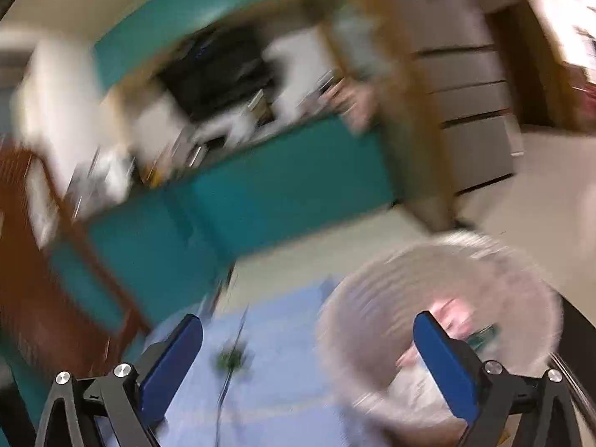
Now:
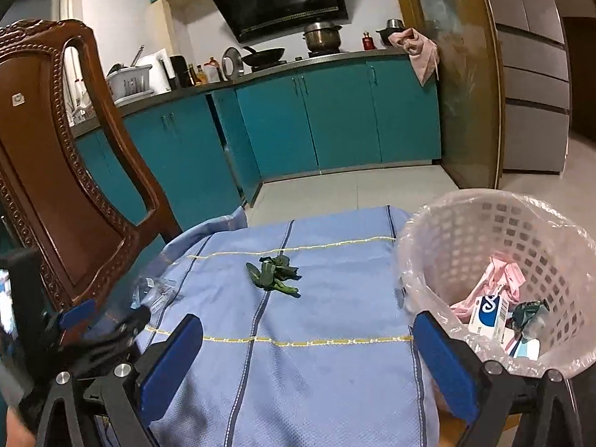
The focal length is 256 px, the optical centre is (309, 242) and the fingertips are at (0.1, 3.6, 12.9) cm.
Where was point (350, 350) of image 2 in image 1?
[294, 415]
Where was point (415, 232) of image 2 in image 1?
[332, 315]
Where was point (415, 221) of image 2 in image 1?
[331, 304]
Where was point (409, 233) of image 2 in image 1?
[327, 319]
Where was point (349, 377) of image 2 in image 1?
[294, 437]
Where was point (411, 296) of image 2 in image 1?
[330, 380]
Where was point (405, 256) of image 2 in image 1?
[324, 344]
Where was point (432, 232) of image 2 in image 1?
[358, 301]
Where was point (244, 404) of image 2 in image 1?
out of view
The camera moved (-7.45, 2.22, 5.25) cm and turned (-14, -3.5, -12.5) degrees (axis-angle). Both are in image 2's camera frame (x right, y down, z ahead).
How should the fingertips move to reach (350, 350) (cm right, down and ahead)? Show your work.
Match in image 1: (294, 415)
Lens distortion: too large to triangulate
Estimated depth ~ 22.0 cm
Right of the camera ~ 3.8 cm
Down from the camera ~ 10.0 cm
Offset = (right, down, depth) - fingertips = (3.8, 10.0, 22.0) - (0.1, 3.6, 12.9) = (3.7, 6.4, 9.1) cm
If I closed now, would that point be between the fingertips? no
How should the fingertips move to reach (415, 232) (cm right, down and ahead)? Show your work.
Match in image 1: (332, 315)
Lens distortion: small
Corrected for the turn = (332, 315) rotated by (14, 3.5, 12.5) degrees = (337, 256)
Parallax in x = 337 - 415 = -78 px
Pixels from centre = 337 - 309 = 28 px
Depth = (focal length * move right - pixels from centre * move ahead) / parallax = (256 * (-7.45) - 28 * 5.25) / (-78) = (-1907.2 - 147) / (-78) = -2054.2 / (-78) = 26.3 cm
Right of the camera ~ 11.6 cm
Down from the camera ~ -1.2 cm
Offset = (right, down, depth) - fingertips = (11.6, -1.2, 26.3) - (0.1, 3.6, 12.9) = (11.5, -4.8, 13.4) cm
If I closed now, would that point be between the fingertips? no
